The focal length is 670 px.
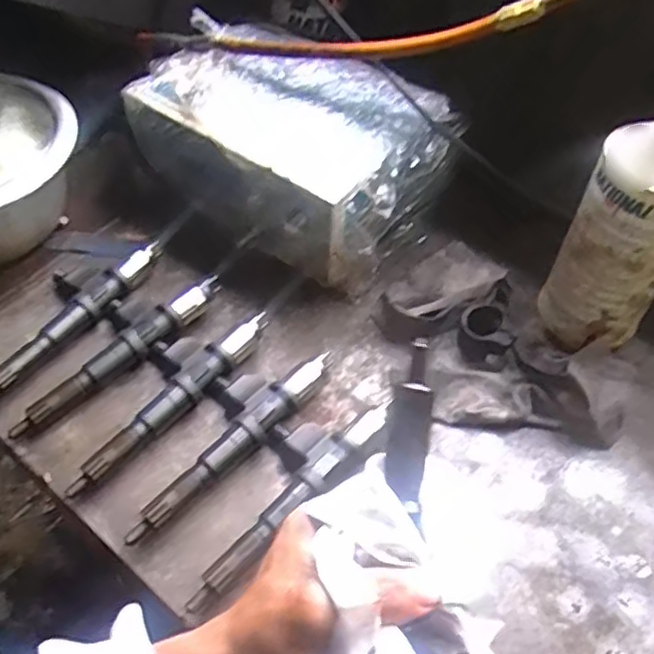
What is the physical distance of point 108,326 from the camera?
0.604 m

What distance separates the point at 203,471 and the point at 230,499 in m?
0.030

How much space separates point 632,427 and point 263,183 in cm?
36.9

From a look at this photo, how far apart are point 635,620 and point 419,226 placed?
397mm

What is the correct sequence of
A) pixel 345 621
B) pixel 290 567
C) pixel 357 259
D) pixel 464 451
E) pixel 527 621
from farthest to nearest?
pixel 357 259 → pixel 464 451 → pixel 527 621 → pixel 290 567 → pixel 345 621

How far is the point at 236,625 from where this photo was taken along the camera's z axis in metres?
0.297

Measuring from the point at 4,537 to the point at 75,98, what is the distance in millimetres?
513

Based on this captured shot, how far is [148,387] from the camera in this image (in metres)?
0.570

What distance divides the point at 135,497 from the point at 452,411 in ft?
0.838

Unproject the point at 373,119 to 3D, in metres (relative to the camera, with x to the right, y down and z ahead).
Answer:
(0.042, -0.189, 0.612)

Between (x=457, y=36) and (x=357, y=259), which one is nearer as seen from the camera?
(x=457, y=36)

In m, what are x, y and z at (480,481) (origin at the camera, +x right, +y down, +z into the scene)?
(0.118, 0.119, 0.516)

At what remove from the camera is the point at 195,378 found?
548 millimetres

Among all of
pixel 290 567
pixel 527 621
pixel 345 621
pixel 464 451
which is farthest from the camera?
pixel 464 451

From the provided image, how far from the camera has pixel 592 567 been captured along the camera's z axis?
0.477 meters

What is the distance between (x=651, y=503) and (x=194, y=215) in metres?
0.474

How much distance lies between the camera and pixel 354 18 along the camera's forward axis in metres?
0.708

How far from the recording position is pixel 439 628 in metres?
0.294

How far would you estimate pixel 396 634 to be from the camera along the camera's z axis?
0.286m

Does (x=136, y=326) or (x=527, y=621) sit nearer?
(x=527, y=621)

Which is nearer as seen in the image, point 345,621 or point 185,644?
point 345,621

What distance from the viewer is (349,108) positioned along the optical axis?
0.623 meters

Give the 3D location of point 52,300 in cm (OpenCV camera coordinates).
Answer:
(-25.5, -2.5, 62.3)
